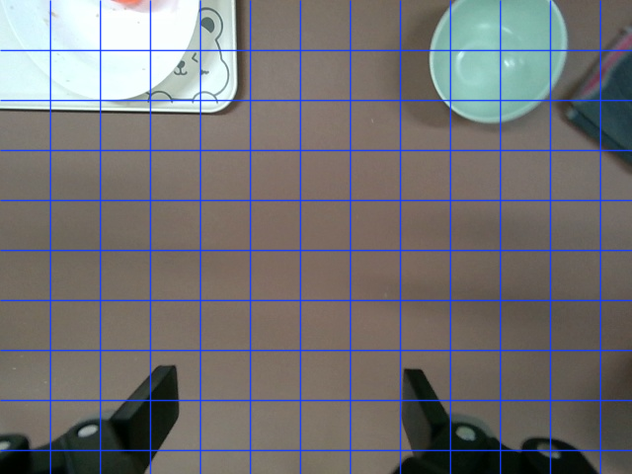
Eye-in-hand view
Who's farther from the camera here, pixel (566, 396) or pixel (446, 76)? pixel (566, 396)
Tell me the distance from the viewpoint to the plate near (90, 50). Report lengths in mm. roughly 439mm
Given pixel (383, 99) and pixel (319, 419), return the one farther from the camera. pixel (319, 419)
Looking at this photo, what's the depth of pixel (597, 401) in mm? roughly 486mm
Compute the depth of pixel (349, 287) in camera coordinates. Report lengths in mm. roughly 488mm
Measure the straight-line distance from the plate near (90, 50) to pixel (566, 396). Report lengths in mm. roughly 724mm
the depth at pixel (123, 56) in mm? roughly 445mm
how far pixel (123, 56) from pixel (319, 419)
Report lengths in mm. roughly 535mm
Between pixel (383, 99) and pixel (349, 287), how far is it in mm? roughly 229mm
